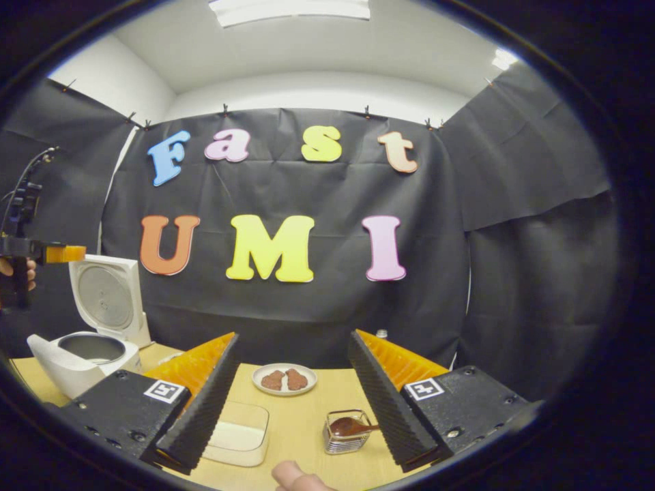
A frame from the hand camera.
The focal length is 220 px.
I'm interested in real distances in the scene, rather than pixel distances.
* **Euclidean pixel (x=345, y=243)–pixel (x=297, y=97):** 103.0 cm
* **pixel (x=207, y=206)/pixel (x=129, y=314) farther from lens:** Pixel (x=207, y=206)
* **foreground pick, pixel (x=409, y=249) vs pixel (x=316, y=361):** Pixel (x=316, y=361)
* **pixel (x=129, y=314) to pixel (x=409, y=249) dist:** 102.2 cm
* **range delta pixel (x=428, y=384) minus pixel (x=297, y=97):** -96.2 cm
